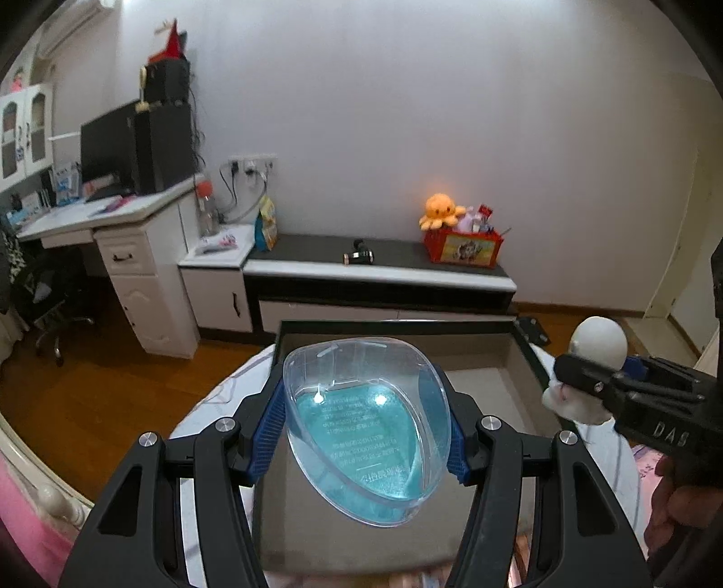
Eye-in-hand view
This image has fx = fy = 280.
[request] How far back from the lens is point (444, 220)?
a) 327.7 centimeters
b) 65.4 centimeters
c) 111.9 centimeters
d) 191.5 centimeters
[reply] c) 111.9 centimeters
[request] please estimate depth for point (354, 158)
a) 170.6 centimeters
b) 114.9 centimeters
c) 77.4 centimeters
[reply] b) 114.9 centimeters
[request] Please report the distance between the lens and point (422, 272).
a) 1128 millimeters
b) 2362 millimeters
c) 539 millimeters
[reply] a) 1128 millimeters
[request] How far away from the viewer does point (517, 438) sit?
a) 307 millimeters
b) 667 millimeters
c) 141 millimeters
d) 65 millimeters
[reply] d) 65 millimeters
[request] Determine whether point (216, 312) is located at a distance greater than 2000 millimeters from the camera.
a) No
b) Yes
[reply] a) No
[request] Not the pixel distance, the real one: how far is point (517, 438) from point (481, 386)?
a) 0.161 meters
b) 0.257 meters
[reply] b) 0.257 meters
